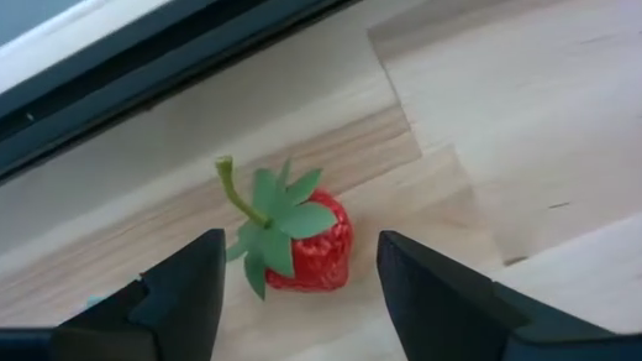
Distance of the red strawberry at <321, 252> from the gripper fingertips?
15 millimeters
